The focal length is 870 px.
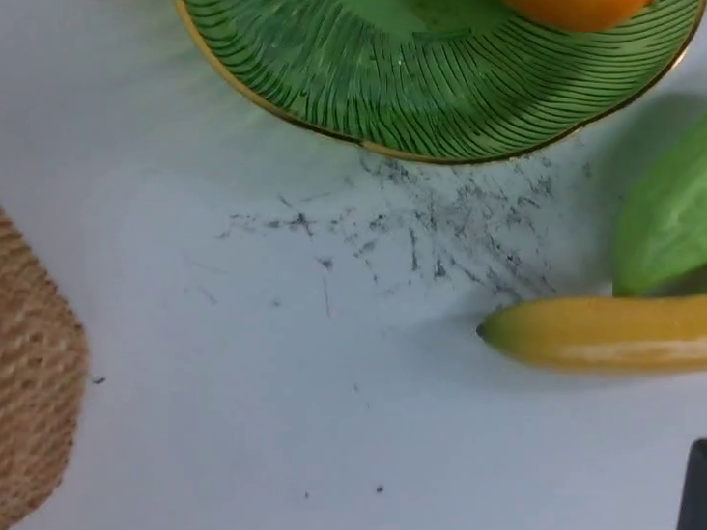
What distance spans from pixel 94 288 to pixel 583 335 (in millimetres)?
205

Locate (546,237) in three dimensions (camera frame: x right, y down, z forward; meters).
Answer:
(0.089, -0.013, 0.399)

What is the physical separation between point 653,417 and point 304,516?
0.523 feet

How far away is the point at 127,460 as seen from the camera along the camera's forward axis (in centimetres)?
36.0

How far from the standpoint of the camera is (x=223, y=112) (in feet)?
1.314

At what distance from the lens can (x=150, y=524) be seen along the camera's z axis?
0.354m

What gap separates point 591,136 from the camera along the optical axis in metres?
0.410

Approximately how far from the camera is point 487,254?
15.64 inches

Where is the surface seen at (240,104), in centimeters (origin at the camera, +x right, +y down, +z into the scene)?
(-5.1, -7.3, 40.0)

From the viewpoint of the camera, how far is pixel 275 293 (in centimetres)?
38.5

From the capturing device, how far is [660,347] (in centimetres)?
33.3

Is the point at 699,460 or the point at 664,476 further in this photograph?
the point at 664,476

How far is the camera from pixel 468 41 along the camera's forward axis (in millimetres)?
390

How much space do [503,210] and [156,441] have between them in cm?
18.4

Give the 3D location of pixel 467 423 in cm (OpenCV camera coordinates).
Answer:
(5.0, 6.9, 37.6)

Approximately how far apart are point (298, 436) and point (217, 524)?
0.047 meters

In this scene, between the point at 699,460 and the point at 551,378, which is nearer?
the point at 699,460

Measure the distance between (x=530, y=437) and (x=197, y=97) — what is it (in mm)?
213

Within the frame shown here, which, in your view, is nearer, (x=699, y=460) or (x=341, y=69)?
(x=699, y=460)

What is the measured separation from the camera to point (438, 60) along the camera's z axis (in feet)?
1.274

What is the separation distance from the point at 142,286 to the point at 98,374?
0.135 ft
